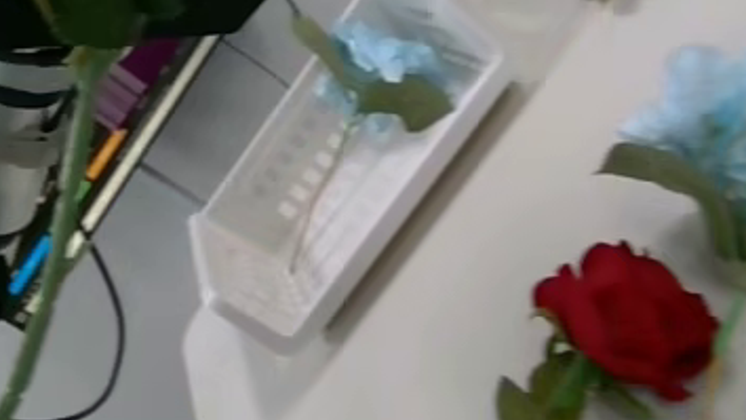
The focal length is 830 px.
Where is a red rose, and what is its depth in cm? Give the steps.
Position in the image: (626, 315)
Endpoints: (580, 272), (696, 374)
Apparent size = sqrt((696 - 580)^2 + (374 - 272)^2) = 154 px
Real size: about 7.5 cm
Distance from the camera = focal length * real size / apparent size = 830 * 7.5 / 154 = 40.4 cm
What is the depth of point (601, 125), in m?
0.621
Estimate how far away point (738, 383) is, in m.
0.403
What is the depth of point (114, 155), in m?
2.152
